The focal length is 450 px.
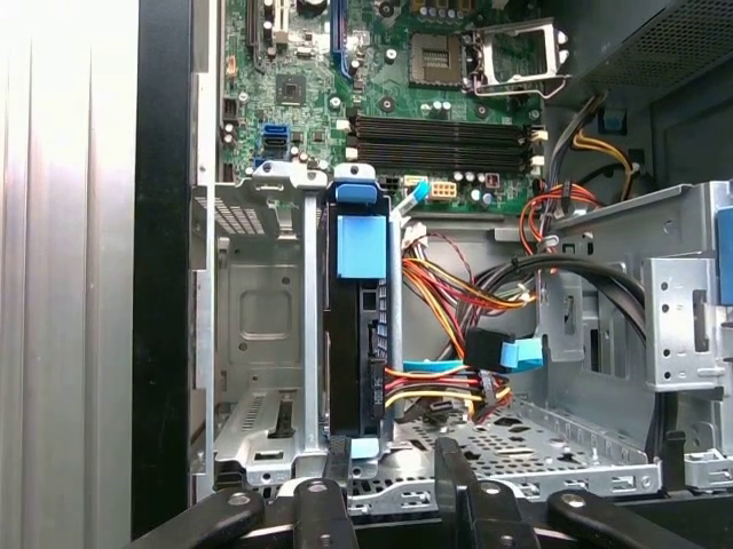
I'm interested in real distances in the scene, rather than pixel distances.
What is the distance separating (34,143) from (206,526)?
1.119 ft

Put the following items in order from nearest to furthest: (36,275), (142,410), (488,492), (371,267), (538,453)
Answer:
1. (488,492)
2. (142,410)
3. (371,267)
4. (538,453)
5. (36,275)

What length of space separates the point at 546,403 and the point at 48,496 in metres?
0.366

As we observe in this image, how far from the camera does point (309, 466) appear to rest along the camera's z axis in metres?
0.184

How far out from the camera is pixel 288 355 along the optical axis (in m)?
0.332

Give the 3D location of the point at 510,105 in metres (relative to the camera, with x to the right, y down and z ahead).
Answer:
(0.112, -0.137, 0.352)

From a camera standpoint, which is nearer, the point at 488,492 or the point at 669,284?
the point at 488,492

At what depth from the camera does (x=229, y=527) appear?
0.088m

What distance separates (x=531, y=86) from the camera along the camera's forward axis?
341 millimetres

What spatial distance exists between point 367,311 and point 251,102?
209mm

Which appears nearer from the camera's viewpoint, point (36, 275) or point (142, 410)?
point (142, 410)

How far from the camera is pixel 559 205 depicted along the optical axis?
337 mm

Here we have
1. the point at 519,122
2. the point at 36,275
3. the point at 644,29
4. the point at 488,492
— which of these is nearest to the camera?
the point at 488,492

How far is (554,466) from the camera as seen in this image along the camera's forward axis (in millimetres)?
223

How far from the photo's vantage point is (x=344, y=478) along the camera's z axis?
0.117 m

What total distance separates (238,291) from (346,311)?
0.162 meters

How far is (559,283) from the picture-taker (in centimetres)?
30.6

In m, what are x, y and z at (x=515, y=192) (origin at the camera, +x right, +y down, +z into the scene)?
(0.116, -0.068, 0.350)

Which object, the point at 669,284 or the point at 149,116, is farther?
the point at 669,284

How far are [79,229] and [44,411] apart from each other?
0.423 feet

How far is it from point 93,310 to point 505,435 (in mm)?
292

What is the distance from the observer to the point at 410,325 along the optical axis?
0.348m

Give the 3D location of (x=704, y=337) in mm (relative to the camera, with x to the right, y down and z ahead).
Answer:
(156, 26, 206)
